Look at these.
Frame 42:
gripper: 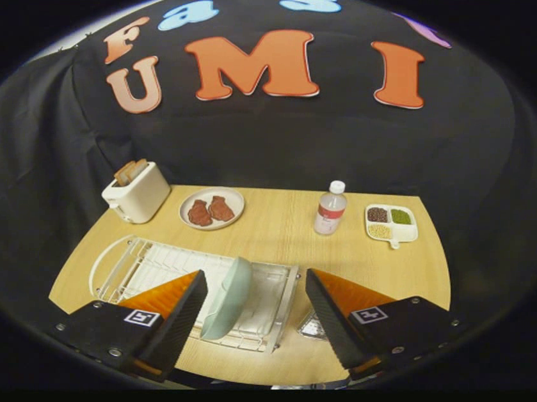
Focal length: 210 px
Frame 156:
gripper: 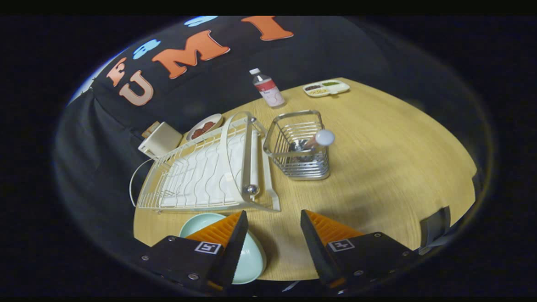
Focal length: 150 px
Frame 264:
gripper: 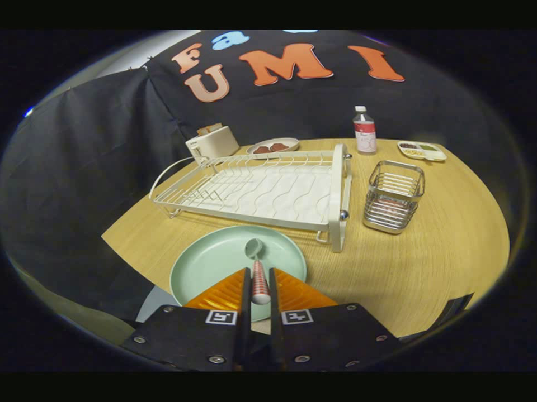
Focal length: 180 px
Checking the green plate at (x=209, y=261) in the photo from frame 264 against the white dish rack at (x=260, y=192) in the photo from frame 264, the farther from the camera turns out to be the white dish rack.
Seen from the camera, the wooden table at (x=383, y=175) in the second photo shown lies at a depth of 191 millimeters.
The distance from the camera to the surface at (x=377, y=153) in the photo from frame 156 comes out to 221 millimeters.
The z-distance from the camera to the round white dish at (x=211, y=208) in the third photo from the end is 616 millimeters.
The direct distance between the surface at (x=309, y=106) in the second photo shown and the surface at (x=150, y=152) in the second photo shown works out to 673 millimeters.
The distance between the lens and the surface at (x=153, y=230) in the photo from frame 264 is 423 millimeters.
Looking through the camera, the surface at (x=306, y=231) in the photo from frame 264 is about 297 millimeters away.
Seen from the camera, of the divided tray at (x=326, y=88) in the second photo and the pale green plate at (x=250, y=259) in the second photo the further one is the divided tray.
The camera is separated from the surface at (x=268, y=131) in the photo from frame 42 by 592 millimeters.
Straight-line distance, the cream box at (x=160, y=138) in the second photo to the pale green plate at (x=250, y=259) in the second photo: 657 millimeters.
